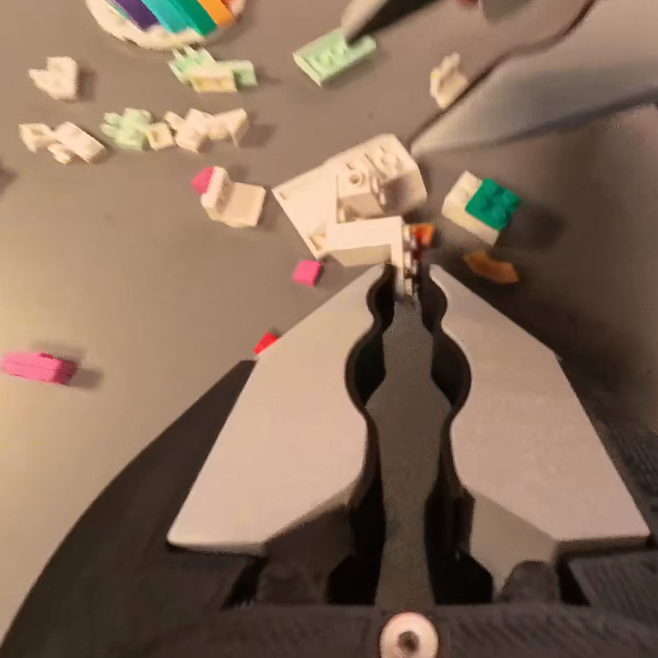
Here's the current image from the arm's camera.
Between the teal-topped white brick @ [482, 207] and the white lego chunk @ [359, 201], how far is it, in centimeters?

4.5 cm

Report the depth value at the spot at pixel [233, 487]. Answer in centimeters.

About 7.5 cm.

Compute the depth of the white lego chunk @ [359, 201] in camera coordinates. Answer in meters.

The depth is 0.171 m.

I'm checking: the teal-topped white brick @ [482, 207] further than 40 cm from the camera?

no

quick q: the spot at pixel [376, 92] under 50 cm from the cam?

yes

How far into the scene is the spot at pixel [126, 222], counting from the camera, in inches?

Estimated at 7.4 in.

